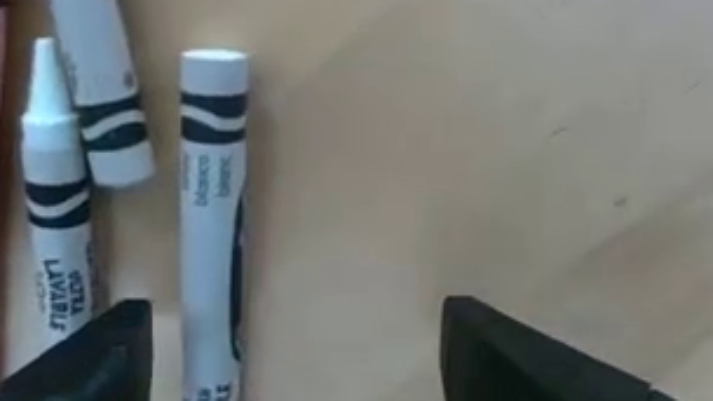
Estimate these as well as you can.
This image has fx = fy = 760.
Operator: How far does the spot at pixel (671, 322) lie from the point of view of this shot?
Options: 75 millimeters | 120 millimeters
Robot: 120 millimeters
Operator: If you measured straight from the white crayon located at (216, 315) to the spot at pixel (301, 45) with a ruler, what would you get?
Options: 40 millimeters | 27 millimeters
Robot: 40 millimeters
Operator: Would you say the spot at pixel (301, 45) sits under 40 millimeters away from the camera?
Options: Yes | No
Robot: No
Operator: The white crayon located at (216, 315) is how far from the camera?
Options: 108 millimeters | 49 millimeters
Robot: 108 millimeters
